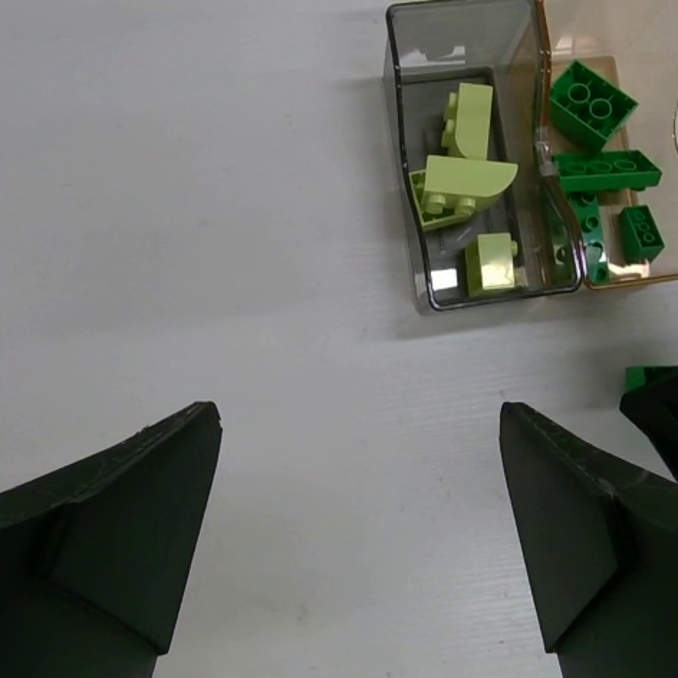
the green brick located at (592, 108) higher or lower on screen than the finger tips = higher
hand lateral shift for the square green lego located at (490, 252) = 0.069 meters to the right
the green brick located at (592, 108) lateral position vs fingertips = 0.136 meters to the right
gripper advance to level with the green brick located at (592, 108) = 0.243 meters
